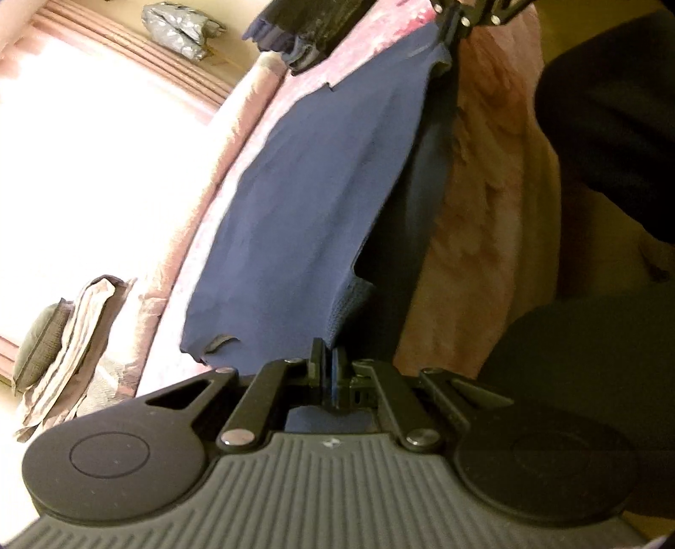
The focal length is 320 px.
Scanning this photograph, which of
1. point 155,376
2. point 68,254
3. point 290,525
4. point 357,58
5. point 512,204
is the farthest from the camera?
point 68,254

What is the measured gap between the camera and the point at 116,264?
1.741 m

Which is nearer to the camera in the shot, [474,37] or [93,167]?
[474,37]

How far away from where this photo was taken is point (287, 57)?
731 millimetres

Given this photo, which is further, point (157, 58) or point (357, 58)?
point (157, 58)

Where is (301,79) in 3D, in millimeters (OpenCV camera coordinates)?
(-96, -530, 737)

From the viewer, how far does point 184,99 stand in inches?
72.31

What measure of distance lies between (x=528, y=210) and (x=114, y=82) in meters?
2.529

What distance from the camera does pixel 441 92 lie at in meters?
0.211

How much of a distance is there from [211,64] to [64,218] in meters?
1.561

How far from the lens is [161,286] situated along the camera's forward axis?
73.8cm

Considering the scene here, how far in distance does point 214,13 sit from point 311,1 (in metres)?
1.871

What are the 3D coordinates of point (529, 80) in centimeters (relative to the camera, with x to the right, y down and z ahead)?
(28.6, -28.6, 33.7)

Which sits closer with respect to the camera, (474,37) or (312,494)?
(312,494)

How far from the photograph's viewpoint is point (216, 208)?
0.739 metres

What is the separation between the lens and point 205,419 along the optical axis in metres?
0.067

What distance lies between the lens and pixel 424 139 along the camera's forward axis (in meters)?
0.198

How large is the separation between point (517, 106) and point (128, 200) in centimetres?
220.8

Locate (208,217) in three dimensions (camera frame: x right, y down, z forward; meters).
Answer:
(-0.331, -0.148, 0.759)

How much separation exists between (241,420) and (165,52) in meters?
2.493

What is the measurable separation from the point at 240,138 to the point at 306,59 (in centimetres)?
32.1

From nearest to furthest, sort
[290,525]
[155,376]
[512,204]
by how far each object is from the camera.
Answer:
1. [290,525]
2. [512,204]
3. [155,376]

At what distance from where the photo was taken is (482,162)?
247 mm
